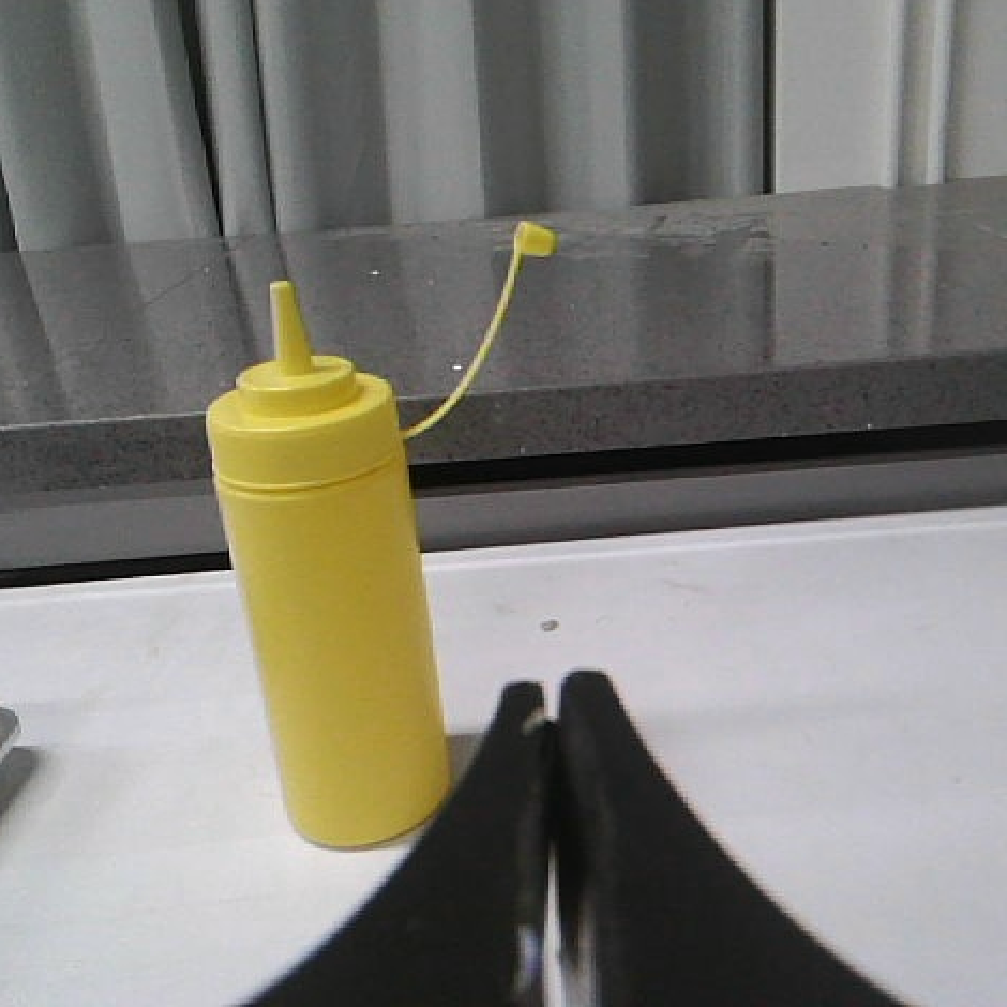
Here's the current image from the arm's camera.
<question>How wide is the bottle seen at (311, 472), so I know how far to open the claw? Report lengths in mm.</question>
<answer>60 millimetres</answer>
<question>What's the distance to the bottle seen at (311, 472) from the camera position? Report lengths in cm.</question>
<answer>32.6 centimetres</answer>
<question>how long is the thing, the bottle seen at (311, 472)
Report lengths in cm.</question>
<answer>20.0 centimetres</answer>
